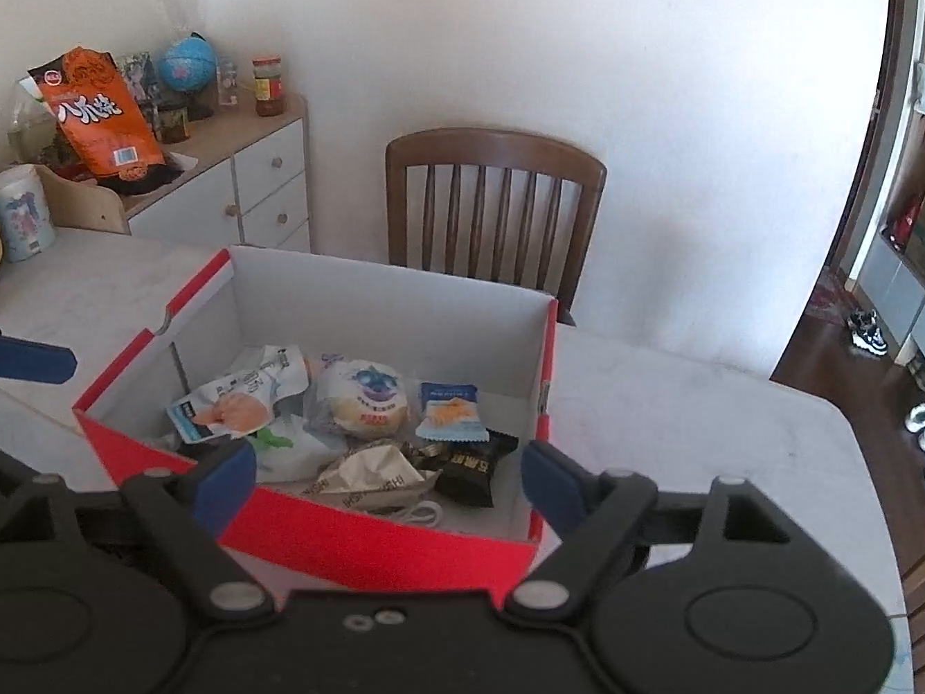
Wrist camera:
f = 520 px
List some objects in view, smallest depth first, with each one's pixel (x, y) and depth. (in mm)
- black snack packet: [467, 469]; 336 mm
- white snack packet: [286, 450]; 343 mm
- white snack packet: [240, 404]; 356 mm
- blue snack packet: [451, 411]; 367 mm
- round packaged snack: [367, 399]; 371 mm
- red and white box: [498, 339]; 401 mm
- orange snack bag: [95, 109]; 606 mm
- wooden chair: [506, 152]; 975 mm
- blue globe: [190, 63]; 998 mm
- glass jar: [270, 98]; 1051 mm
- glass jar: [227, 70]; 1079 mm

